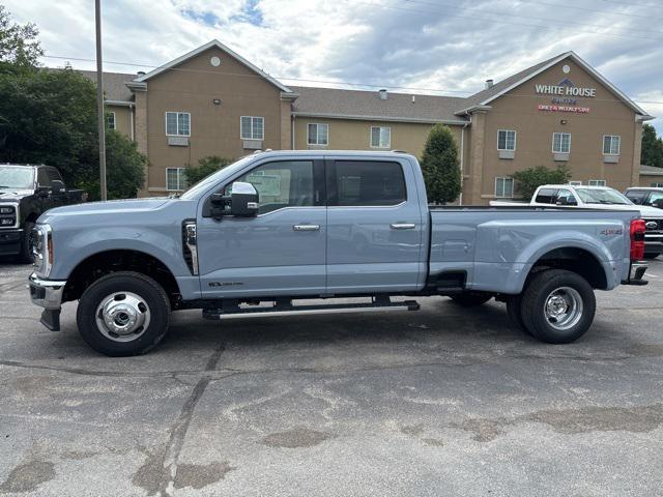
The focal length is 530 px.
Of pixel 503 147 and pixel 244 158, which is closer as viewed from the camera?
pixel 244 158

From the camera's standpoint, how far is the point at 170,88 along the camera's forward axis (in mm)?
31125

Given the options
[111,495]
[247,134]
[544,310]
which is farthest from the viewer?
[247,134]

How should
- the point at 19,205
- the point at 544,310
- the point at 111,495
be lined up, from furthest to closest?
1. the point at 19,205
2. the point at 544,310
3. the point at 111,495

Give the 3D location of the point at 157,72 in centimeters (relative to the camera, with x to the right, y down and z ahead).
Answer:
(-993, -1005, 3058)

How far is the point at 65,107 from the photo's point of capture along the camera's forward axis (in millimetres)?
20719

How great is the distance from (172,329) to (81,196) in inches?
387

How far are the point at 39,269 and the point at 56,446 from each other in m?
2.27

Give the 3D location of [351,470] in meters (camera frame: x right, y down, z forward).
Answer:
(0.12, 1.33, 3.20)

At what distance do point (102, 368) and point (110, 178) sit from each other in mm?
20737

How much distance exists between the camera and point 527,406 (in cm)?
421

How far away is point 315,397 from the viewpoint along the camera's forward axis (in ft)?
14.3

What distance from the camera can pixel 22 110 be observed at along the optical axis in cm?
1977

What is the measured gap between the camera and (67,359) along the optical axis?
5.23m

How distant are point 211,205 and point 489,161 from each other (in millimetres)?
33407

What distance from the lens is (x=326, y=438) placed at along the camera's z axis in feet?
11.9

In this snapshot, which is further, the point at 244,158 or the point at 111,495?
the point at 244,158

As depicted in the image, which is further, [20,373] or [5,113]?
[5,113]

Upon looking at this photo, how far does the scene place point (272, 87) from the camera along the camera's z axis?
107 feet

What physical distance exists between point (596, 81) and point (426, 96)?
11.6 meters

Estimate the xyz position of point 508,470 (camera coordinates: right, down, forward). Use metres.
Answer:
(1.06, 1.34, 3.22)

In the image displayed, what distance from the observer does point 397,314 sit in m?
7.37

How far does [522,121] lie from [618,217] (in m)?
32.8
